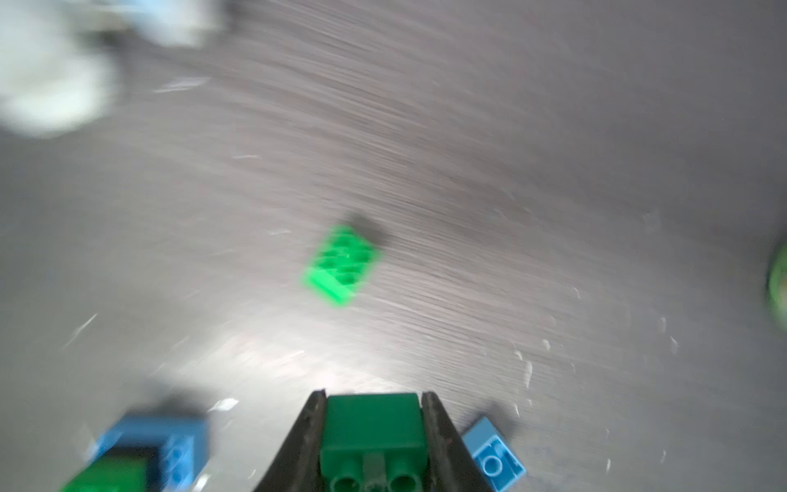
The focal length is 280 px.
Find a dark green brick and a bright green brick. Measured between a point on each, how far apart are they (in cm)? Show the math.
Dark green brick: at (373, 430), depth ≈ 8.1 cm
Bright green brick: at (341, 263), depth ≈ 17.7 cm
Offset across the image ≈ 4.7 cm
Depth offset = 17.7 - 8.1 = 9.6 cm
Total distance = √(offset across the image² + depth offset²) = √(4.7² + 9.6²) = 10.7 cm
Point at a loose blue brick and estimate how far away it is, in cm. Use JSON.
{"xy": [492, 453], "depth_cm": 18.7}
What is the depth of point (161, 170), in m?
0.19
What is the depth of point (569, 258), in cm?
19.9
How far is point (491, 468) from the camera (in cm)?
18.8
